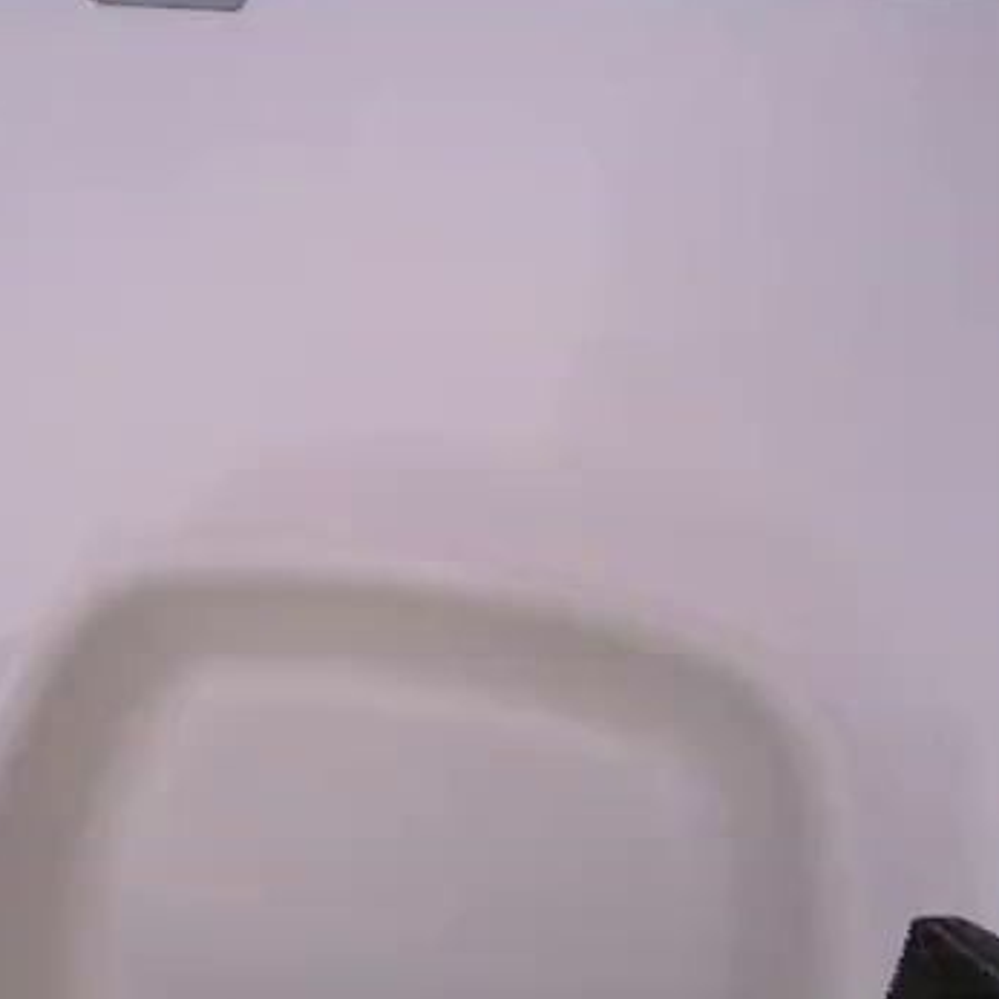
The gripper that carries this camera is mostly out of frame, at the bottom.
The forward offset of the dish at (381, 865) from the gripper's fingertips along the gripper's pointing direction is 15 cm.
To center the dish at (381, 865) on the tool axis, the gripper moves 1 cm right and 11 cm down.
